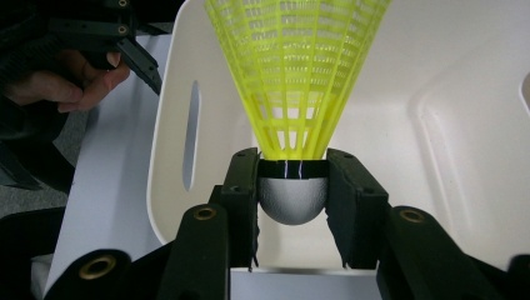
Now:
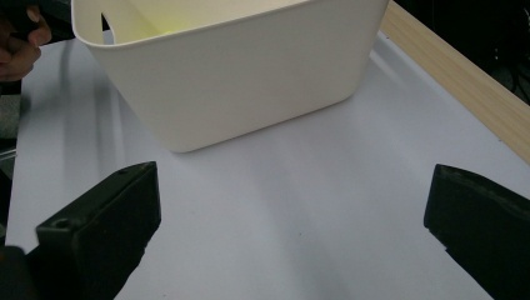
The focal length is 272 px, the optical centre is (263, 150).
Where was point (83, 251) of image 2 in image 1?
on the gripper
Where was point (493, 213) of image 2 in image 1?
on the gripper
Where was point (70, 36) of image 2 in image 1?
[154, 32]
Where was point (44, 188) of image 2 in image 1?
[90, 237]
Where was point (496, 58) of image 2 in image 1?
out of view
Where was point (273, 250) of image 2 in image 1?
out of view
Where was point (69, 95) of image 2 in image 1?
[137, 117]
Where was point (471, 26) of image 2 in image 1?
out of view
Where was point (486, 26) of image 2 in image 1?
out of view
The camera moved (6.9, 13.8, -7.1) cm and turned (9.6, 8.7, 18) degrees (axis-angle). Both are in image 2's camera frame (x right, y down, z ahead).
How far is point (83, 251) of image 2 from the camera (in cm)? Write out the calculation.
In image 1: it moves with the camera, so can't triangulate
Depth by eye: about 5.6 cm
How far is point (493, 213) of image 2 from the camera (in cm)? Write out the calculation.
In image 1: it moves with the camera, so can't triangulate
Depth by eye: about 6.6 cm
